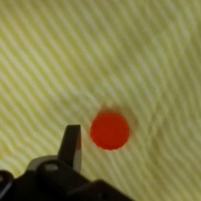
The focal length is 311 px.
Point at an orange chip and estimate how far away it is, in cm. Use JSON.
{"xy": [109, 131], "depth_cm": 25.2}
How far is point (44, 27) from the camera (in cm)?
22.8
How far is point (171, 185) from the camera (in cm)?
27.5
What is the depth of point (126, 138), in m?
0.26
